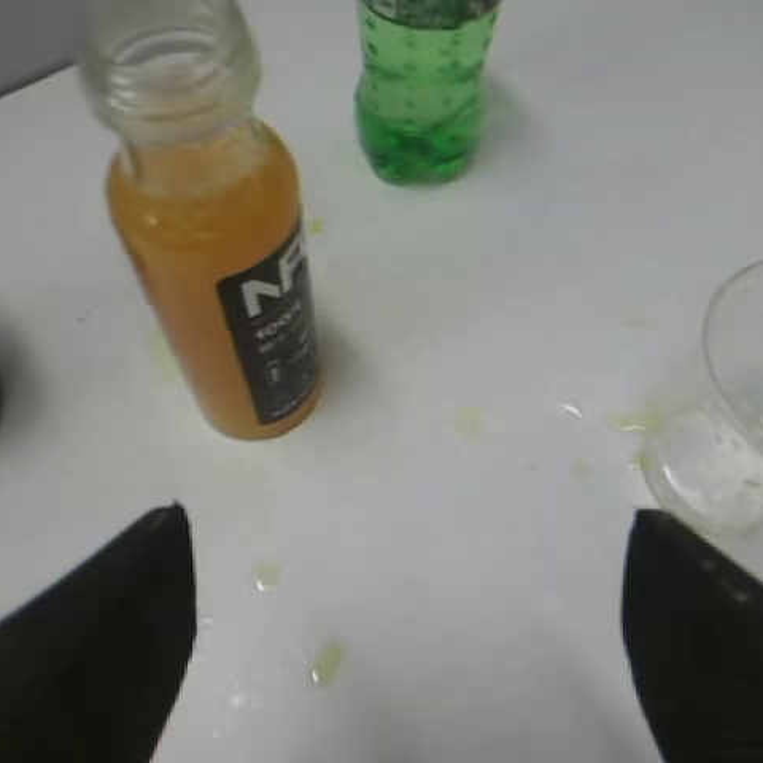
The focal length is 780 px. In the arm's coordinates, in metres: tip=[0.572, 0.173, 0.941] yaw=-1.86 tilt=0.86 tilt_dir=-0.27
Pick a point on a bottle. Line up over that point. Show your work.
Bottle: at (425, 46)
Spot straight below the gripper: (408, 688)
Error right in the picture ≈ 0.007 m
Error up in the picture ≈ 0.229 m
Picture right, in the arm's axes = (cos(yaw), sin(yaw)) = (cos(-1.86), sin(-1.86)) = (-0.285, -0.958)
Picture up, in the arm's axes = (-sin(yaw), cos(yaw)) = (0.958, -0.285)
Move = error right × picture right + error up × picture up = 0.007 × (-0.285, -0.958) + 0.229 × (0.958, -0.285) = (0.217, -0.072) m
New position = tip + move = (0.572, 0.173) + (0.217, -0.072) = (0.789, 0.101) m
Distance to move = √(0.217² + (-0.072)²) = 0.229 m
Lined up before the move (within 0.02 m)? 0.229 ≥ 0.02, so no
